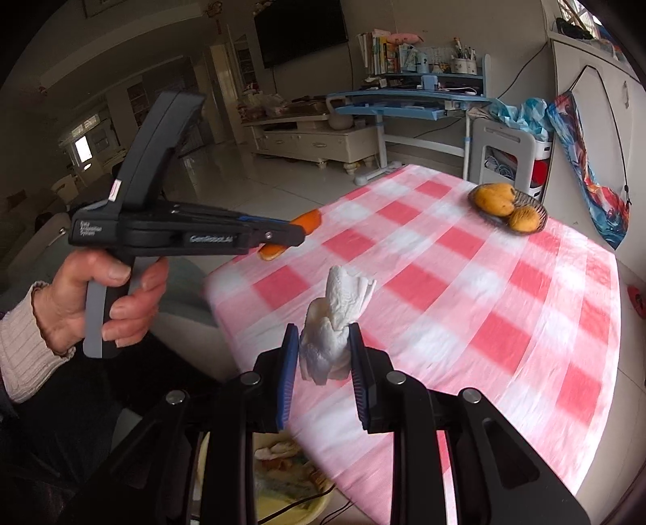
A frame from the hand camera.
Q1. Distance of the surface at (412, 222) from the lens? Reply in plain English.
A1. The surface at (412, 222) lies at roughly 14 inches from the camera.

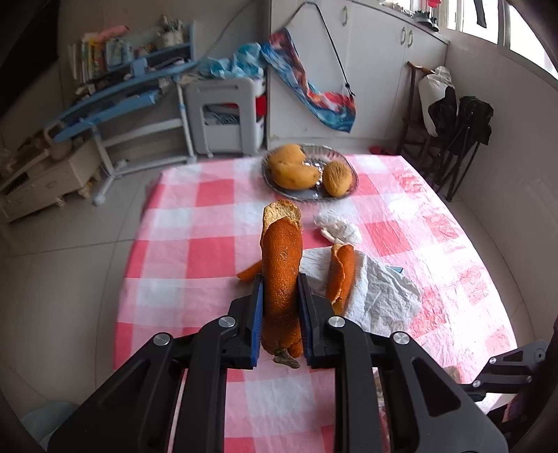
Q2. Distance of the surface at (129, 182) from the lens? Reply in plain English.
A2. The surface at (129, 182) lies at roughly 42 inches from the camera.

